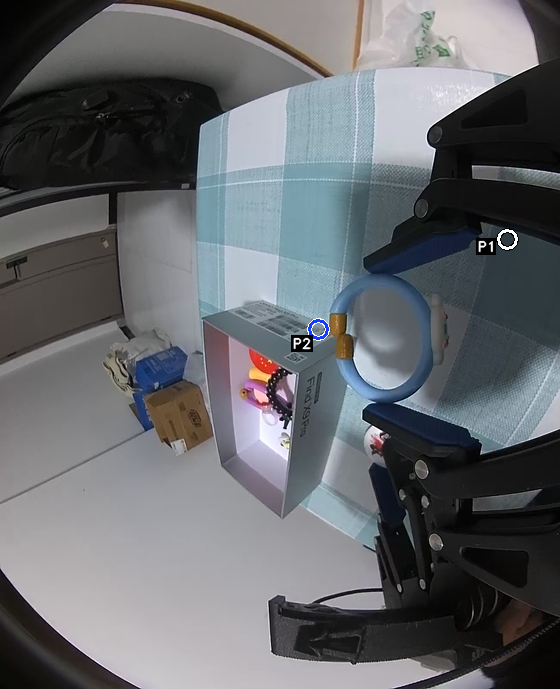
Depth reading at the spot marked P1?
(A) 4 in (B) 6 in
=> A
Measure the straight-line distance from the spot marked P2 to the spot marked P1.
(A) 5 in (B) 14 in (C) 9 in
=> A
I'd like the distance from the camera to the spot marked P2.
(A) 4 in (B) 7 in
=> B
